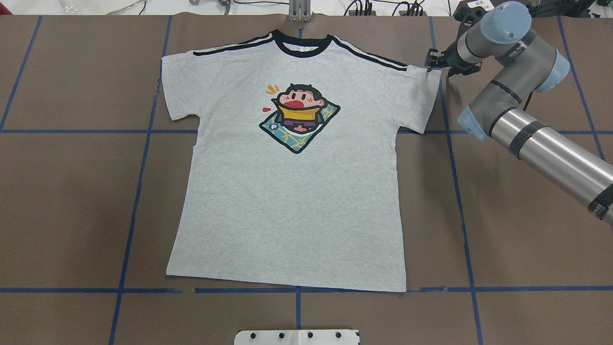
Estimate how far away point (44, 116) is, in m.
0.903
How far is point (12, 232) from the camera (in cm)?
79.0
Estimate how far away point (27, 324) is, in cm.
72.1
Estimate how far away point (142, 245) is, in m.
0.790
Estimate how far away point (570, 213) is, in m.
0.829
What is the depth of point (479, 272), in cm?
77.7
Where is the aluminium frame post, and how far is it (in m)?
(299, 10), 0.990 m
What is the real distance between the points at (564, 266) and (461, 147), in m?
0.362
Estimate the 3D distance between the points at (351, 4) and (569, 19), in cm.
68.0
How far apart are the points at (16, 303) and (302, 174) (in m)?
0.697
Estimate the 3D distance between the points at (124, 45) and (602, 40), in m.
1.446
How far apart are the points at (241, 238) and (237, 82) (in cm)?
44.1
